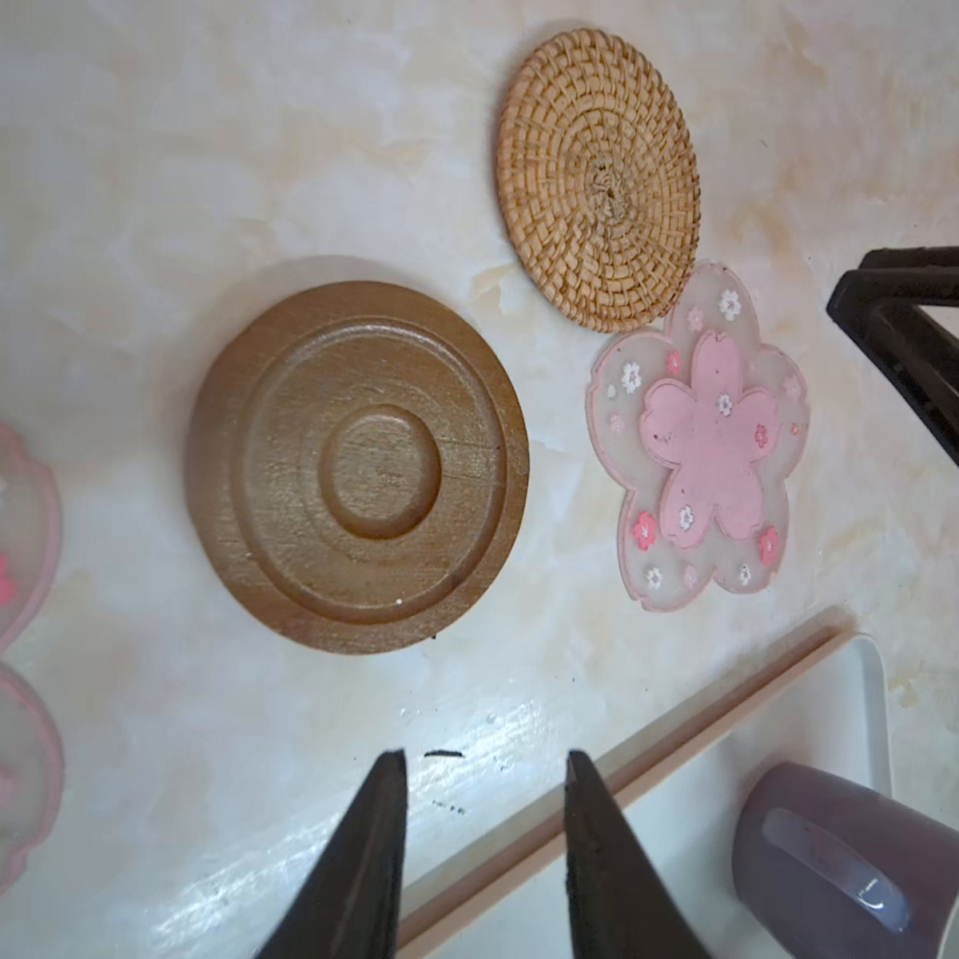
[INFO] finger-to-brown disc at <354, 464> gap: 100mm
